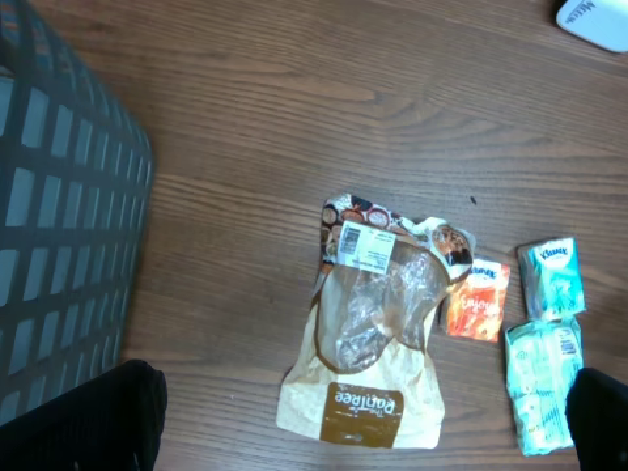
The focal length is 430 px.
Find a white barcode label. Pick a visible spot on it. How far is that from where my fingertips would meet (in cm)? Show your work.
Where the fingertips would meet: pixel (359, 387), depth ~ 9.5 cm
White barcode label: pixel (365, 246), depth ~ 37.8 cm
Ahead = object depth - fingertip depth = 37.8 - 9.5 = 28.3 cm
Right of the fingertips ~ 0.3 cm
Down from the fingertips ~ -2.5 cm
Total distance = sqrt(ahead**2 + right**2 + down**2) = sqrt(28.3**2 + 0.3**2 + (-2.5)**2) = 28.4 cm
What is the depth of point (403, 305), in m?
0.373
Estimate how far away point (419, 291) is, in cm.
37.6
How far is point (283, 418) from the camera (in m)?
0.392
